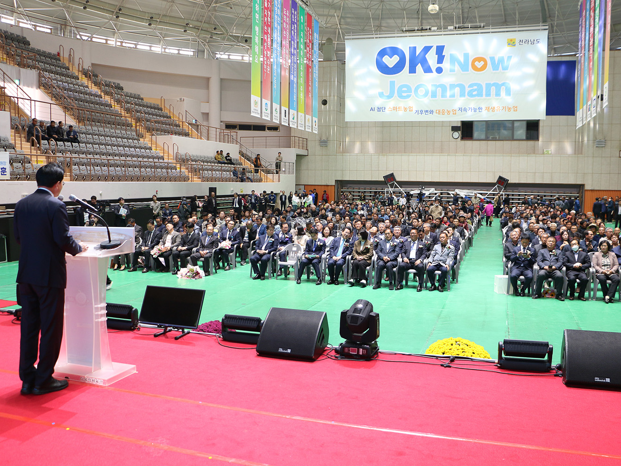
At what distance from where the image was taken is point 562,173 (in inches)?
1171

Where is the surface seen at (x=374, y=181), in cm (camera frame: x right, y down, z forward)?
(432, -344, 3288)

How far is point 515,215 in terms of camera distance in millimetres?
19063

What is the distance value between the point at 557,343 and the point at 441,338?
1470mm

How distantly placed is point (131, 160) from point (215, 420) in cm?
1790

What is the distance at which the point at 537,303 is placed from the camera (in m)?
8.77

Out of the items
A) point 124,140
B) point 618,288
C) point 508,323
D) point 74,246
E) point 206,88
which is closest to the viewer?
point 74,246

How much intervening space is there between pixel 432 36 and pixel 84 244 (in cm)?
1418

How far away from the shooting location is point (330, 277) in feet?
35.2

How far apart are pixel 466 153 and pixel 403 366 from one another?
29.1m

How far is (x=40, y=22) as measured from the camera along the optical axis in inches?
1121

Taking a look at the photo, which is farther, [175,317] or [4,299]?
[4,299]

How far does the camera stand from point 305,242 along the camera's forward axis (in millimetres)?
11514

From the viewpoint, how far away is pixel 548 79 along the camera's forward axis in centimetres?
2793

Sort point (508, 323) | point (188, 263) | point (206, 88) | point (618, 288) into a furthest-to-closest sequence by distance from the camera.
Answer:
point (206, 88) > point (188, 263) > point (618, 288) > point (508, 323)

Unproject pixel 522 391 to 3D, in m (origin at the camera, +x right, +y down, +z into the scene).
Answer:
(1.82, 1.36, 4.16)

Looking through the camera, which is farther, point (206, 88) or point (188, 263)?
point (206, 88)

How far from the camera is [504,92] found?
50.1ft

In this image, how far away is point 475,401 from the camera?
3899 millimetres

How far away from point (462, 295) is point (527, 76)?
926 cm

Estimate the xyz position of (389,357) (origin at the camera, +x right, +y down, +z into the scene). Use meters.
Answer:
(0.83, 1.30, 5.08)

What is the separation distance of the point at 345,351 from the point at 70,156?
14.5m

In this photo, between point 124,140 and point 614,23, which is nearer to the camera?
point 124,140
